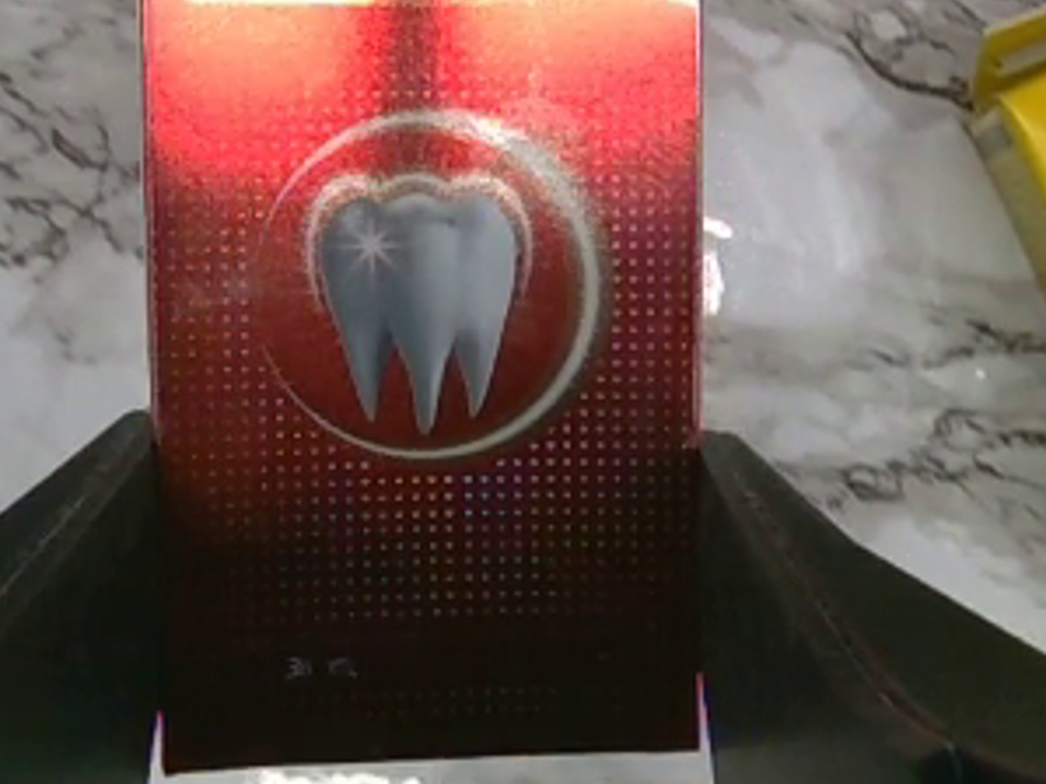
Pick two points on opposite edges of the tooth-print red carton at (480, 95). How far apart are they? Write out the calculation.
True span ≈ 5.3 cm
Edge pixels: (147, 100), (696, 92)
Span in pixels = √((696 - 147)² + (100 - 92)²) = 549 px
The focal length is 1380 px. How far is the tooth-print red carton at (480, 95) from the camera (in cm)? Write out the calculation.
Distance from the camera = focal length · true span / span in pixels = 1380 · 5.3 / 549 = 13.3 cm
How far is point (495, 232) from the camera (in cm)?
13.2
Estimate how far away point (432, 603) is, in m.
0.133
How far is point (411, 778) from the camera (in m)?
0.229
